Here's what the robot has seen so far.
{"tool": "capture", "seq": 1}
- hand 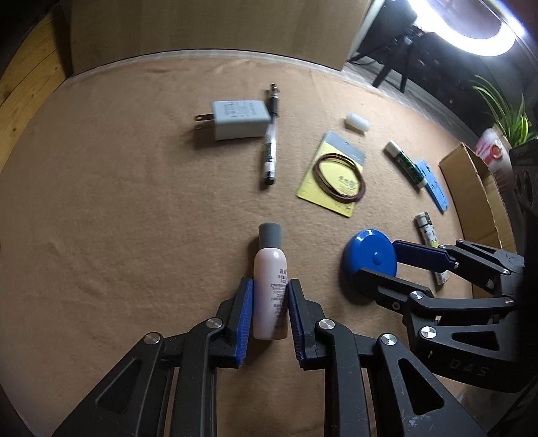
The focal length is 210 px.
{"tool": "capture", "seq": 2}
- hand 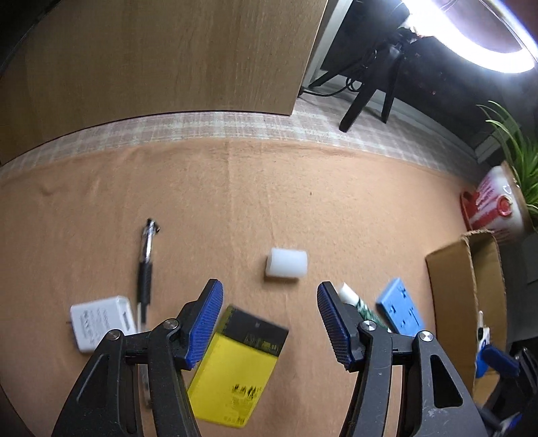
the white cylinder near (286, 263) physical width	0.031 metres
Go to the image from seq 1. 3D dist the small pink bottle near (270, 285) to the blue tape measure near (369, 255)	0.079 metres
